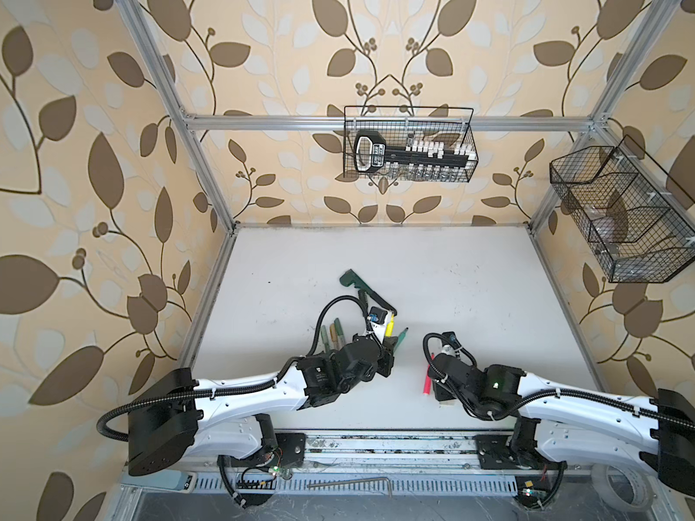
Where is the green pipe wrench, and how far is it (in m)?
(350, 278), 1.055 m
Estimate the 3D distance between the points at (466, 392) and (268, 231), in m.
0.907
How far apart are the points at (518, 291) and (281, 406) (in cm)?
83.5
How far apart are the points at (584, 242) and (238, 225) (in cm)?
114.7
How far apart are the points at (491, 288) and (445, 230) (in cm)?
28.8
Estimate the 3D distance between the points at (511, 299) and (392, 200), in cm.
52.6
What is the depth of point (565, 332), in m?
0.961
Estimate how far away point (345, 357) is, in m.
0.573
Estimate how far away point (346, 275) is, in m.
1.067
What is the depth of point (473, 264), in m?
1.108
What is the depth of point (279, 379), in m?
0.534
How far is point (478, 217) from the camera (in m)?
1.236
